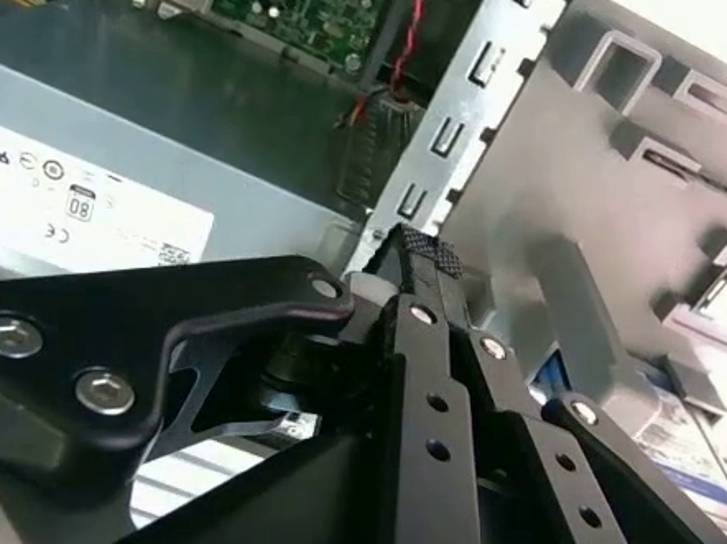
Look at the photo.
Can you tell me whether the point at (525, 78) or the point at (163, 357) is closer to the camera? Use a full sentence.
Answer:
Of the point at (525, 78) and the point at (163, 357), the lower depth value goes to the point at (163, 357).
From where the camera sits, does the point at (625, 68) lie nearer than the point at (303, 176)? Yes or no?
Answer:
No
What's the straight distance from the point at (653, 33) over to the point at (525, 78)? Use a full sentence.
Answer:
The point at (653, 33) and the point at (525, 78) are 6.4 cm apart.
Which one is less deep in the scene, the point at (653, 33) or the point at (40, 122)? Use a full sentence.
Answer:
Of the point at (653, 33) and the point at (40, 122), the camera is closer to the point at (40, 122).
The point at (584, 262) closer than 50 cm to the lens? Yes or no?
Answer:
Yes
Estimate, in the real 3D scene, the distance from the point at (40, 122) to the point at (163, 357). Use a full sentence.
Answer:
The point at (40, 122) and the point at (163, 357) are 15.3 cm apart.
